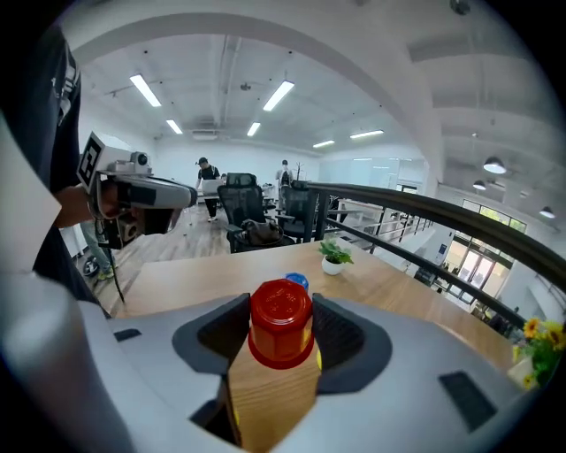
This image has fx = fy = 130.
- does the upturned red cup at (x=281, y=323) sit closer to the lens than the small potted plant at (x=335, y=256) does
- Yes.
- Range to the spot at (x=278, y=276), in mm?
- About 350 mm.
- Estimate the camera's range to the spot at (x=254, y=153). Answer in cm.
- About 525.5 cm.
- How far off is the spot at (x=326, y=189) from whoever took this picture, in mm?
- About 810 mm.
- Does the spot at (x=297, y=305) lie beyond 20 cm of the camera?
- No.
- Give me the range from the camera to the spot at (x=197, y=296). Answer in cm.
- About 25.5 cm.
